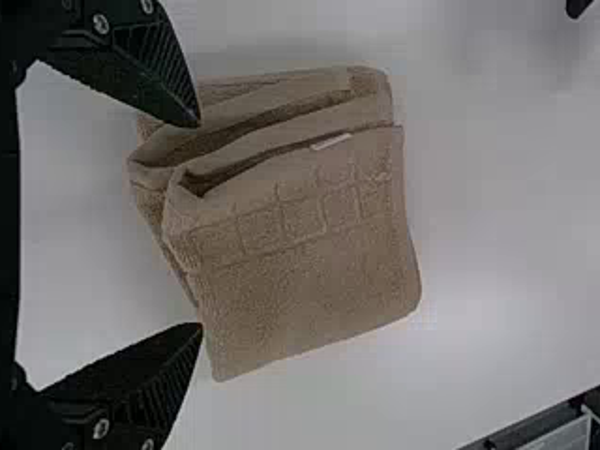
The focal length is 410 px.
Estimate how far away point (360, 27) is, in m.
0.304
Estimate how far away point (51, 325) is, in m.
0.276
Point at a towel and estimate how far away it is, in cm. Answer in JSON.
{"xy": [267, 190], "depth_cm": 25.9}
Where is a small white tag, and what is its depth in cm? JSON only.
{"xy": [344, 135], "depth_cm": 26.6}
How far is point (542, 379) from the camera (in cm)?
50.0
